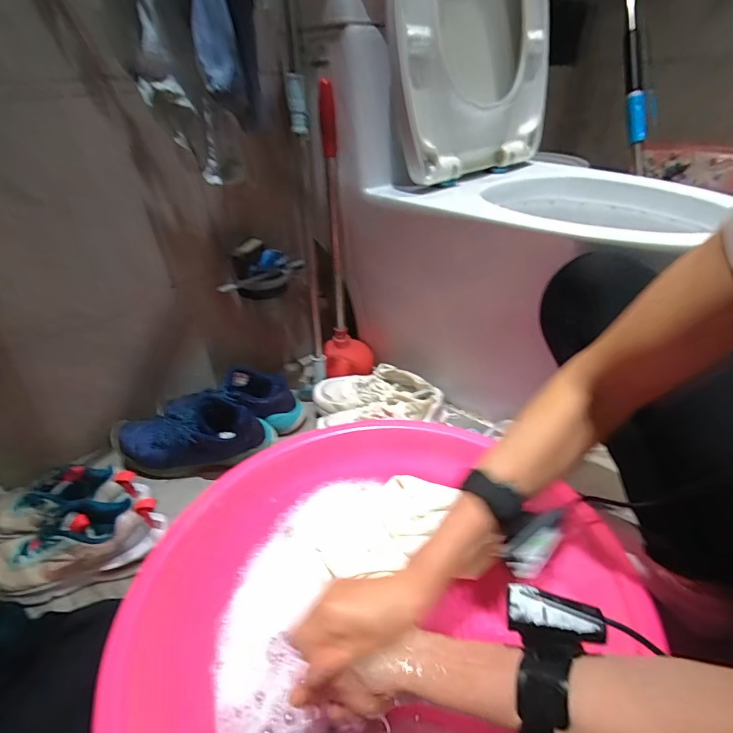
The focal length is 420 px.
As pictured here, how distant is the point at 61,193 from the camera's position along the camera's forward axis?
665mm

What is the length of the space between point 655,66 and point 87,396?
58.99 inches

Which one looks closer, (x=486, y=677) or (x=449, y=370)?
(x=486, y=677)

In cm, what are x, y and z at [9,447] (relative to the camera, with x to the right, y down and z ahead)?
(-59.2, 14.0, 72.7)

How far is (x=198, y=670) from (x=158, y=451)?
39.4 cm

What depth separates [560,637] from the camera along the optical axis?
286mm

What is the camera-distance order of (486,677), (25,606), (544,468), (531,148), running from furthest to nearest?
(531,148) → (25,606) → (544,468) → (486,677)

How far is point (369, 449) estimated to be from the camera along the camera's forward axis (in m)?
0.606

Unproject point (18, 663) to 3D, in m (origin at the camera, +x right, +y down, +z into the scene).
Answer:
(-0.366, 0.317, 0.439)

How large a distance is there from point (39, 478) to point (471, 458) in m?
0.746

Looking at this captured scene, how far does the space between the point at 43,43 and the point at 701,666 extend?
950mm

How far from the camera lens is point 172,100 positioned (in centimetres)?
59.6

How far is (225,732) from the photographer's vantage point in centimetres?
39.6

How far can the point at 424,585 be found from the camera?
0.343 meters

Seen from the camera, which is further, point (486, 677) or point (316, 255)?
point (316, 255)

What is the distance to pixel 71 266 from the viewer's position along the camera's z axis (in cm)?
70.2

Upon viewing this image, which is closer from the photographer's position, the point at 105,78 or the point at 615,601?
the point at 615,601

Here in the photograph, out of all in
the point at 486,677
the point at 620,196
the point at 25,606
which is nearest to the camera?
the point at 486,677

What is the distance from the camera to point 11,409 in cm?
71.2

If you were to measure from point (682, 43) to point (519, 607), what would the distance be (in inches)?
54.70

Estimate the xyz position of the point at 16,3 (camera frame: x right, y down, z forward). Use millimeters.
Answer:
(-419, -432, 576)

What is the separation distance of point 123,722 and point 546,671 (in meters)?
0.343

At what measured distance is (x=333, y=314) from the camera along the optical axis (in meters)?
1.011
